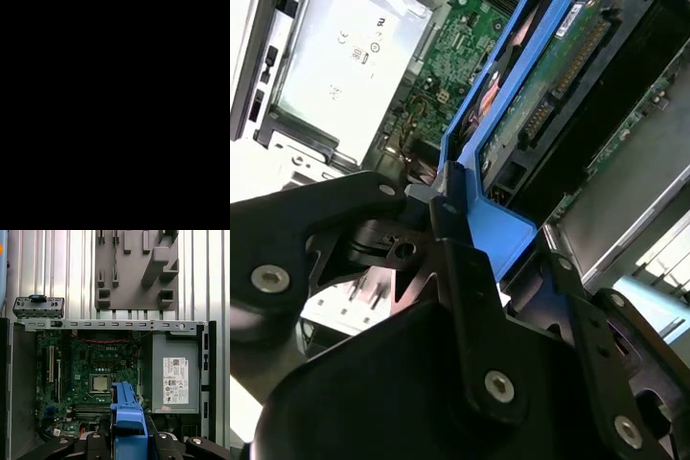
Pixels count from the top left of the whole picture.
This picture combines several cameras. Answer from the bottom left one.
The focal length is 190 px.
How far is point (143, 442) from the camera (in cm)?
11.8
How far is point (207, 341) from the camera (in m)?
0.309
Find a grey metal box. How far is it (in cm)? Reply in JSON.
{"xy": [174, 374], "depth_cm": 31.8}
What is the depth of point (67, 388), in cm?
42.3
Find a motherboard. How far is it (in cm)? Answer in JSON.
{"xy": [91, 369], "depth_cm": 45.6}
